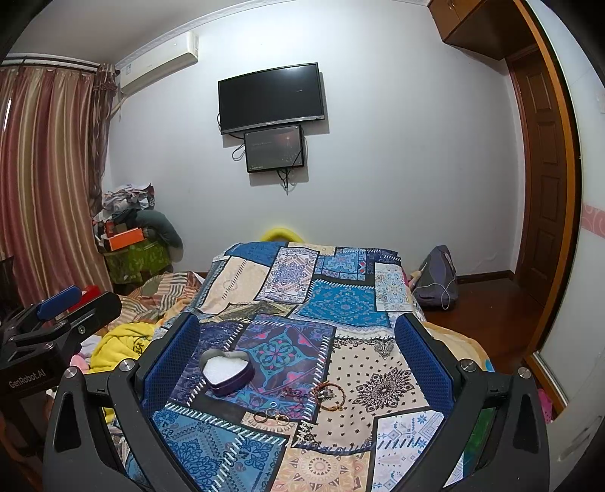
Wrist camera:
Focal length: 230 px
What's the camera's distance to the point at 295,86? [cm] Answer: about 127.8 cm
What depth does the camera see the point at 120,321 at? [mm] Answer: about 777 mm
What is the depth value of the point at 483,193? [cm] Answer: about 135.0 cm
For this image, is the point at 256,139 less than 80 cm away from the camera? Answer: no
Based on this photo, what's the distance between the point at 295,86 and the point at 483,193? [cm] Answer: about 161.3 cm
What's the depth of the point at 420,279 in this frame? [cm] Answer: about 144.0 cm
